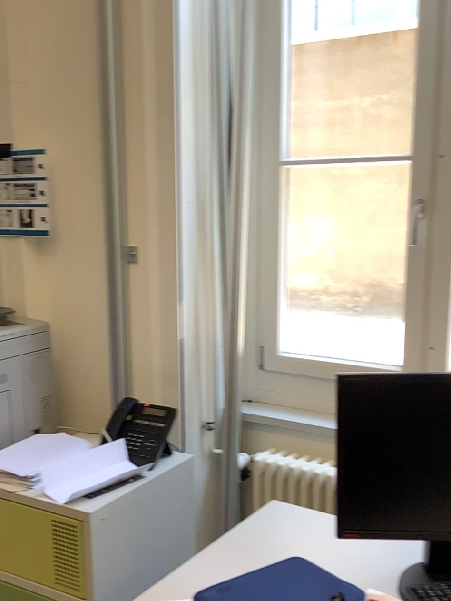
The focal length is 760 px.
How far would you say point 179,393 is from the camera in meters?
2.55

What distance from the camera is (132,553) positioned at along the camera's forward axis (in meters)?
2.12

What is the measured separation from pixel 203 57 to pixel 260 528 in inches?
59.8

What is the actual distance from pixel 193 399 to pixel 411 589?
108 centimetres

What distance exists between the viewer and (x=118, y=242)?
2.52 metres

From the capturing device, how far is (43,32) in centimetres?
256

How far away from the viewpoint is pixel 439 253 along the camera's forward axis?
2.47 m

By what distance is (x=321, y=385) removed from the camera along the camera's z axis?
2.84 m

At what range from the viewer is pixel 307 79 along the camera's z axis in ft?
10.3

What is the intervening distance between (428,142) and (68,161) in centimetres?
119

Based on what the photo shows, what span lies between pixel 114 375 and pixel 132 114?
0.89m

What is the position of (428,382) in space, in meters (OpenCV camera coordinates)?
(0.42, 0.17, 1.59)

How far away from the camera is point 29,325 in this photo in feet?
8.55

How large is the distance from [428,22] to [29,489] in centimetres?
186

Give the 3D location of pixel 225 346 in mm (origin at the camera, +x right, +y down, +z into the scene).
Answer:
(0, 158, 2590)

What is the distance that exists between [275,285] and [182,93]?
0.76 metres

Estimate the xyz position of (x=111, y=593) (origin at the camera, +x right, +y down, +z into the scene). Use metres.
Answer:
(-0.32, 0.81, 2.06)

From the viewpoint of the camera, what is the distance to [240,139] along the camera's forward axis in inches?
102
